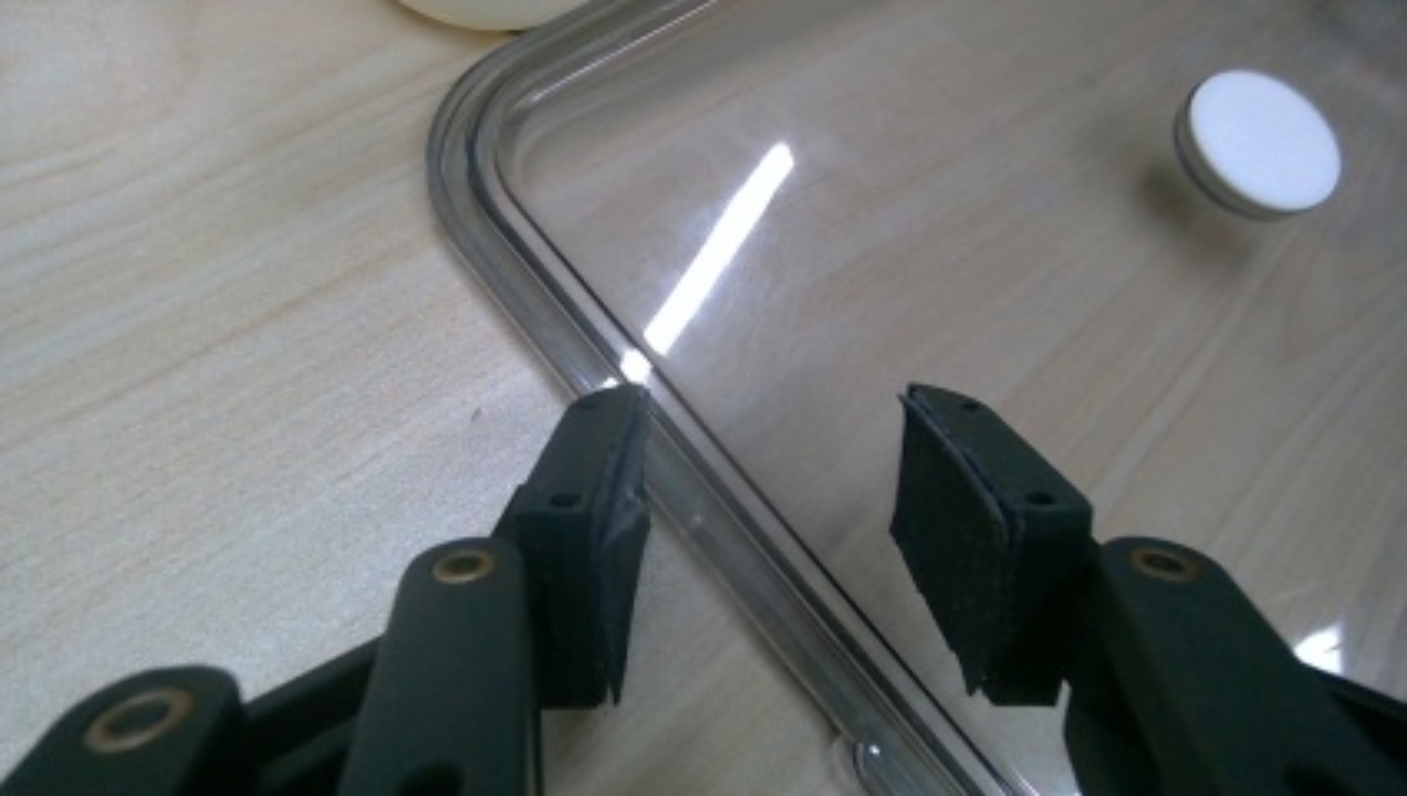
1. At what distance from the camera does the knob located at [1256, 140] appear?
Approximately 164 mm
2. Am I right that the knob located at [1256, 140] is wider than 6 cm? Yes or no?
No
